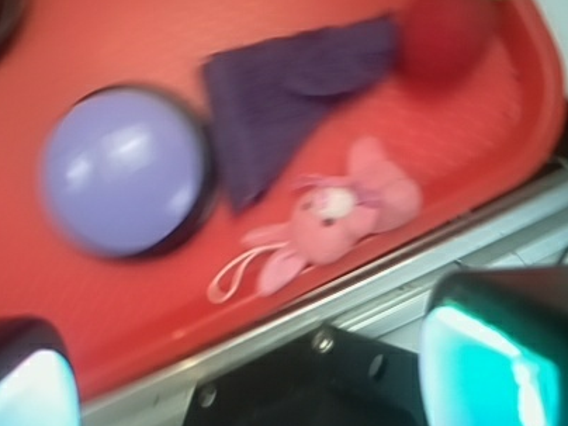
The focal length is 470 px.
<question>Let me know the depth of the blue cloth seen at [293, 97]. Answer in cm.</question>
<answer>22.5 cm</answer>
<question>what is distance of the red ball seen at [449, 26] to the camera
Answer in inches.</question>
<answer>8.3 in</answer>
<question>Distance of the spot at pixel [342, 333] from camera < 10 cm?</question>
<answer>No</answer>
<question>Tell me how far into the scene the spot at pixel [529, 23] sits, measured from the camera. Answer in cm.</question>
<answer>23.5 cm</answer>
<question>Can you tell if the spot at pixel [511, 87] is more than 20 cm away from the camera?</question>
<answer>Yes</answer>
